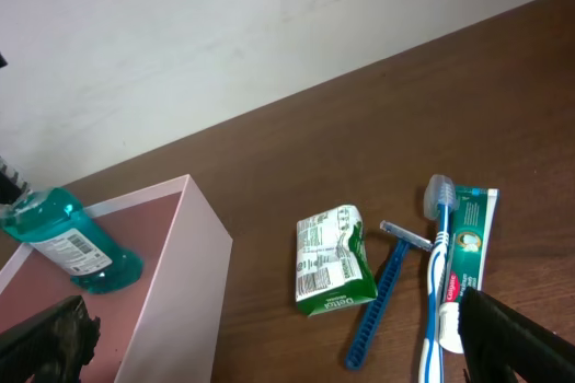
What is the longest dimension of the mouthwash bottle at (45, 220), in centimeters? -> About 13.6 cm.
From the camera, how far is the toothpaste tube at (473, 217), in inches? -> About 10.4 in.
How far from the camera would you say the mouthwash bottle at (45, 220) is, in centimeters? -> About 32.0 cm.
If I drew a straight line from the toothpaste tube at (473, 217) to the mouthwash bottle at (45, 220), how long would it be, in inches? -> About 14.1 in.
